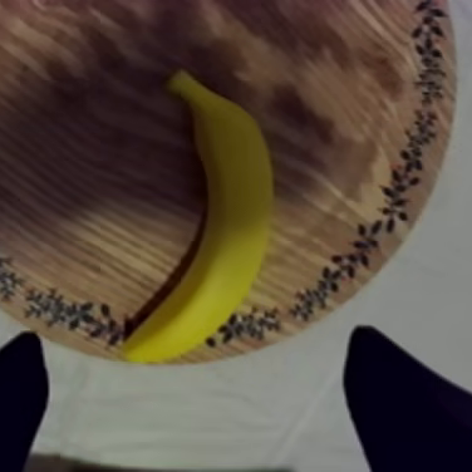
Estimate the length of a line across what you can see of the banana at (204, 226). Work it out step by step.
Real size ≈ 12.9 cm
Endpoints: (179, 357), (229, 102)
Apparent size = √((229 − 179)² + (357 − 102)²) = 260 px
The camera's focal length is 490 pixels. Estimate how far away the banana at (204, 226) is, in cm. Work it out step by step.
Depth = focal length × real size ÷ apparent size = 490 × 12.9 ÷ 260 = 24.3 cm
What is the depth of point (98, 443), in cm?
30.8
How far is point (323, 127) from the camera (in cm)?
25.1
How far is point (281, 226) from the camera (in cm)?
26.7
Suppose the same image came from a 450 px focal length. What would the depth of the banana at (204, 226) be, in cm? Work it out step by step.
Depth = focal length × real size ÷ apparent size = 450 × 12.9 ÷ 260 = 22.3 cm
